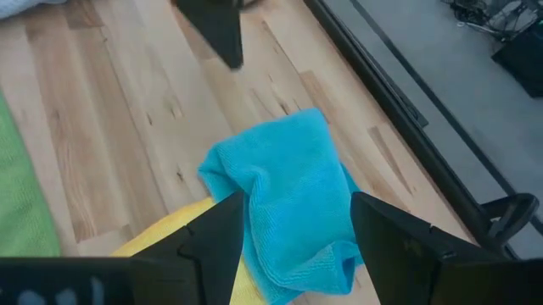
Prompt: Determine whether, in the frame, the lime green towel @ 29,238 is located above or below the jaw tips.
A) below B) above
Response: A) below

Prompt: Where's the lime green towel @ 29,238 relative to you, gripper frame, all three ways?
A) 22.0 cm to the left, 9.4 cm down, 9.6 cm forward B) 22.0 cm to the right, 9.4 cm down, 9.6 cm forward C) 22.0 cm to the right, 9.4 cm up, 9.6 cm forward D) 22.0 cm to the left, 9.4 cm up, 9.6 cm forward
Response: A) 22.0 cm to the left, 9.4 cm down, 9.6 cm forward

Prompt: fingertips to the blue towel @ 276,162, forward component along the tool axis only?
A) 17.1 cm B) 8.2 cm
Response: A) 17.1 cm

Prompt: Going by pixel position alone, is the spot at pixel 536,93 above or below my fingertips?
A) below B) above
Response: B) above

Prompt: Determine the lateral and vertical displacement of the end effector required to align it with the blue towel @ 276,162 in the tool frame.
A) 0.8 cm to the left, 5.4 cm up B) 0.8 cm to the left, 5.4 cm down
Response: B) 0.8 cm to the left, 5.4 cm down

